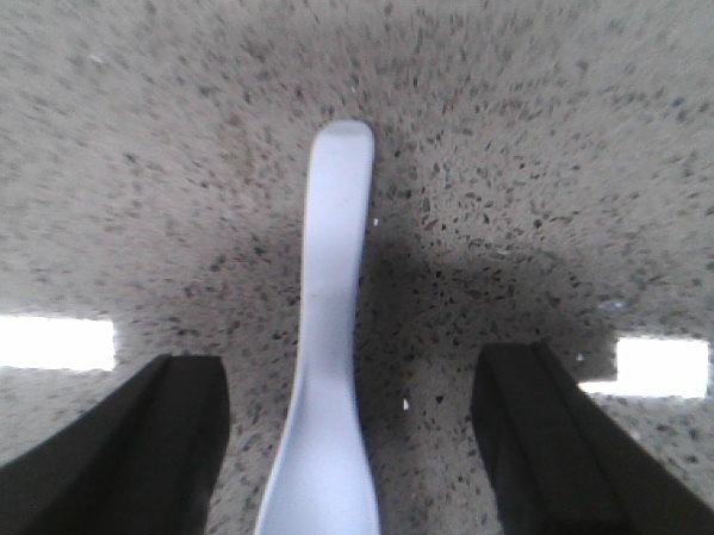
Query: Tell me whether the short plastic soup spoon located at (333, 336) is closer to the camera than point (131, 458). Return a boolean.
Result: false
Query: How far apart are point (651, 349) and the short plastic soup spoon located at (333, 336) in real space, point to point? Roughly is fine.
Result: approximately 3 inches
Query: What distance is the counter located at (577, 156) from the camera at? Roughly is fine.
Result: approximately 7 inches
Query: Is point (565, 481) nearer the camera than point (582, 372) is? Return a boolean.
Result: true
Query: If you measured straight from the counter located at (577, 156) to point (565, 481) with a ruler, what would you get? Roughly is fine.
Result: approximately 5 inches
